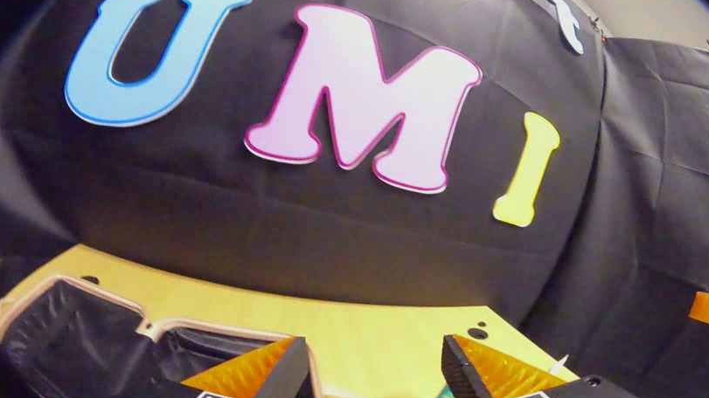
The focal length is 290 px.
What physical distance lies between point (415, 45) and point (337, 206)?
1.170 feet

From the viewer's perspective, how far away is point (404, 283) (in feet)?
1.908

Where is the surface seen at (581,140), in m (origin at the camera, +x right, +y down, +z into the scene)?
(0.644, -0.204, 0.592)

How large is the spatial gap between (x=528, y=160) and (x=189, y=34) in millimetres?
741

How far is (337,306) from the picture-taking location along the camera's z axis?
0.559 metres

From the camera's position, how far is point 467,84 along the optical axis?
465 millimetres

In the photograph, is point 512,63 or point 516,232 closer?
point 512,63

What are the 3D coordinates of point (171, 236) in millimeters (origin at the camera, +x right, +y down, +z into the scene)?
(-343, 74, 438)

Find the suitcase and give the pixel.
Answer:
(71,325)

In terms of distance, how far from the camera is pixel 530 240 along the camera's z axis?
25.12 inches

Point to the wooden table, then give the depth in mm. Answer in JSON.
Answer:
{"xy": [394, 329], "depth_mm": 521}

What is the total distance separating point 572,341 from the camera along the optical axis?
1.974ft

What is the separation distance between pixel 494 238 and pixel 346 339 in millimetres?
425

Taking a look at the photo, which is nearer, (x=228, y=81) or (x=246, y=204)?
(x=228, y=81)

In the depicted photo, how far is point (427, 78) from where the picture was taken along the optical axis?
44.3cm

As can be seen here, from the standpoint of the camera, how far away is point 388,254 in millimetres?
546

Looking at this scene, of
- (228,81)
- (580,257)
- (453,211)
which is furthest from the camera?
(580,257)

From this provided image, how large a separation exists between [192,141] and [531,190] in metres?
0.722

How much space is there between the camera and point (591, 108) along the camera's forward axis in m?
0.575
